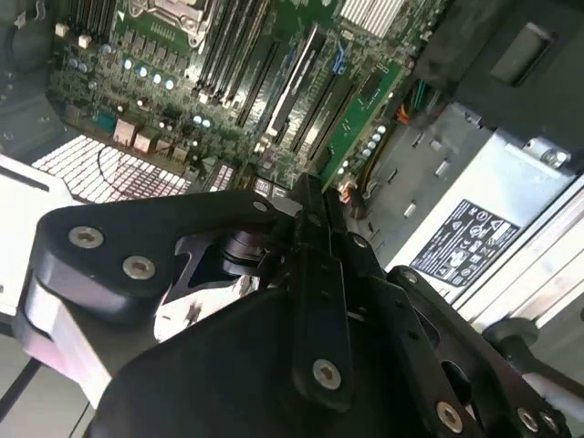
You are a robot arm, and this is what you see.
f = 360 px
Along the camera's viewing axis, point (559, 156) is 0.224 meters out.
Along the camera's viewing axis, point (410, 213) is 0.274 meters out.
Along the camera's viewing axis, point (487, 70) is 0.219 meters out.
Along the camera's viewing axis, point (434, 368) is 0.078 meters out.
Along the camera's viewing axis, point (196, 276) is 0.104 meters out.
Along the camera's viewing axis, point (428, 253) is 0.265 meters out.
